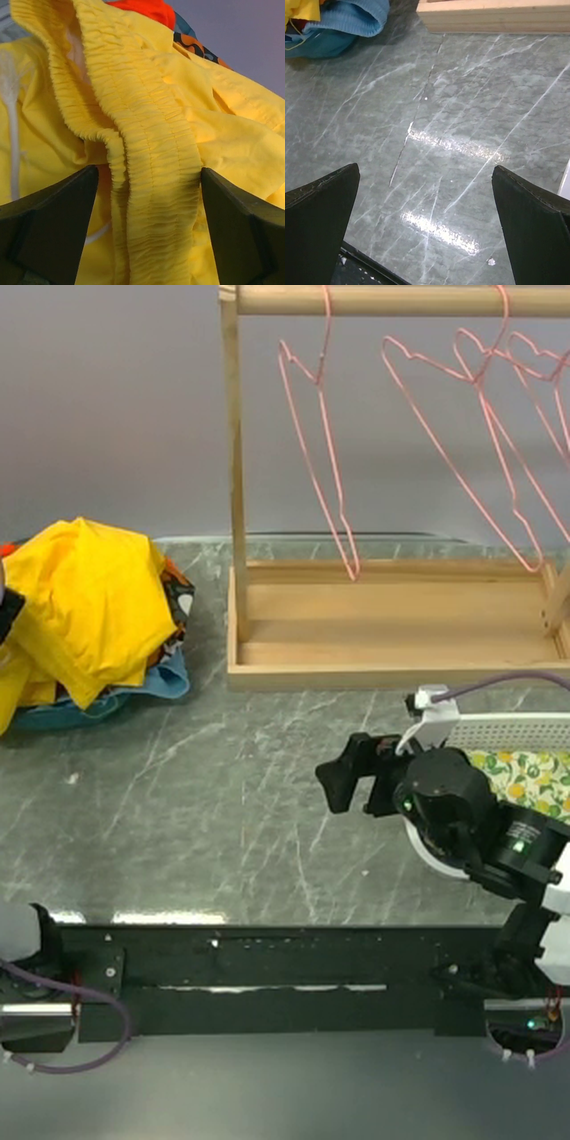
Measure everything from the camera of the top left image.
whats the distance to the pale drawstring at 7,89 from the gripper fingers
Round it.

11 centimeters

